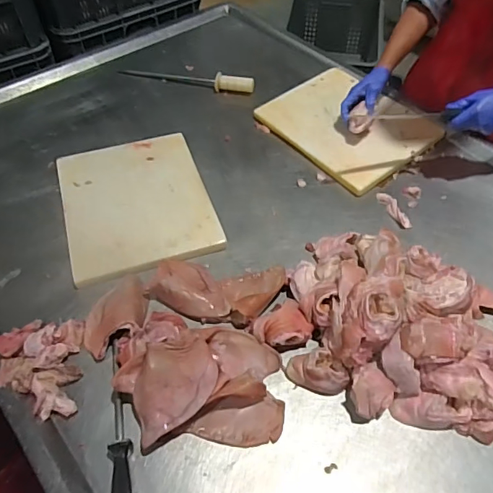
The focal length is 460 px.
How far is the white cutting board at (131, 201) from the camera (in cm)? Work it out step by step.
Edges: (64, 225), (205, 188)
True span ~ 31.5 cm
Apparent span = sqrt((205 - 64)**2 + (225 - 188)**2) = 146 px
Depth = focal length * true span / apparent span = 460 * 31.5 / 146 = 99.2 cm
